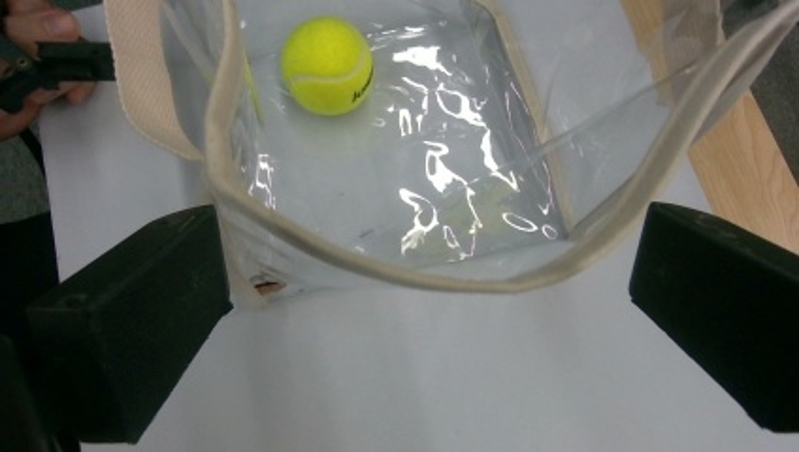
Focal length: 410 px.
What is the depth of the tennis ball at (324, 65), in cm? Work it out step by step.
Actual size ~ 6.3 cm
Edge pixels: (281, 65), (372, 65)
Size in pixels = 372 - 281 = 91 px
Depth = focal length * actual size / size in pixels = 410 * 6.3 / 91 = 28.4 cm
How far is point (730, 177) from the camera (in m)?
0.337
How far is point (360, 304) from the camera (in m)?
0.303
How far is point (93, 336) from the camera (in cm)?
5.3
